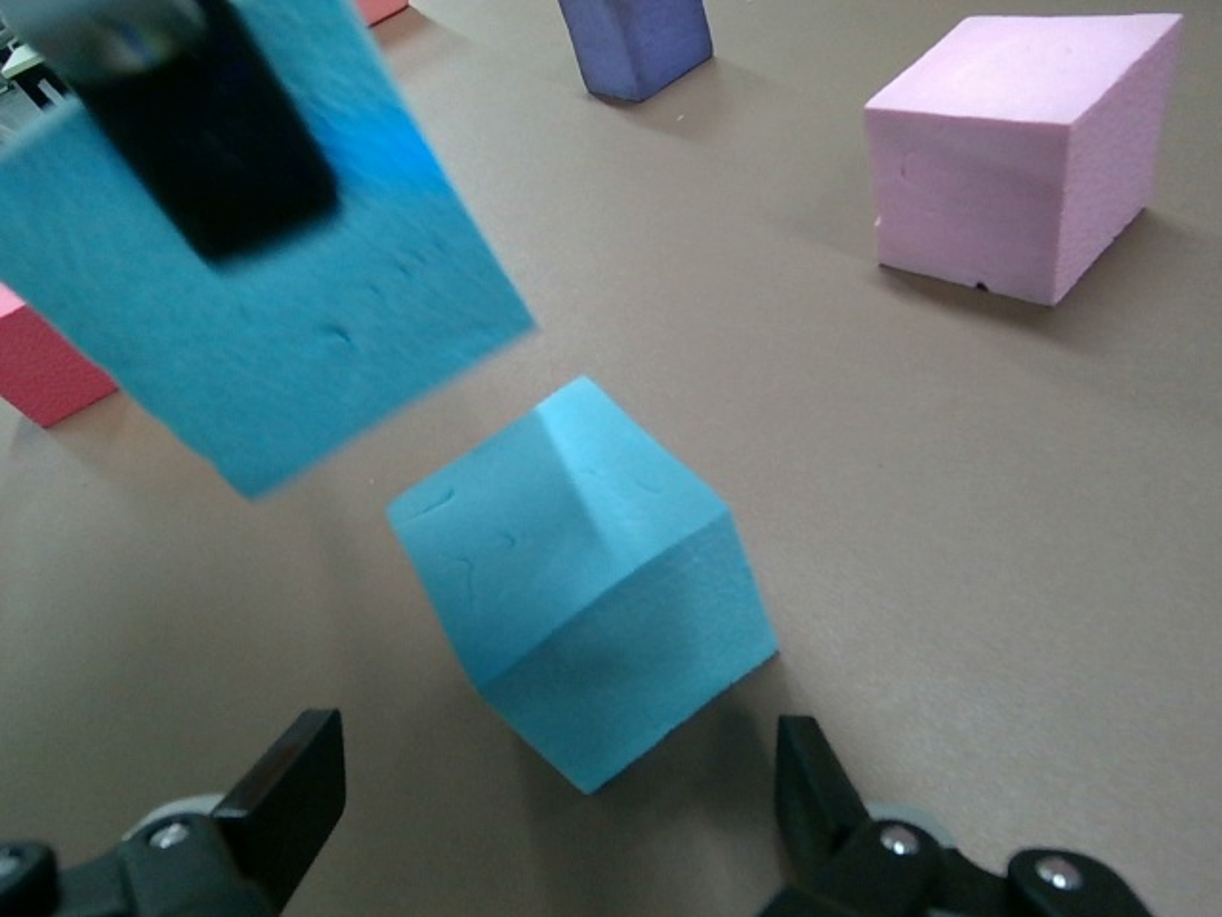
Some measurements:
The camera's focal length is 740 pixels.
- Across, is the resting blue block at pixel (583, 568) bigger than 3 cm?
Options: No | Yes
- Yes
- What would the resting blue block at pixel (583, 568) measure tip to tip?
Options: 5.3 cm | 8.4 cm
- 8.4 cm
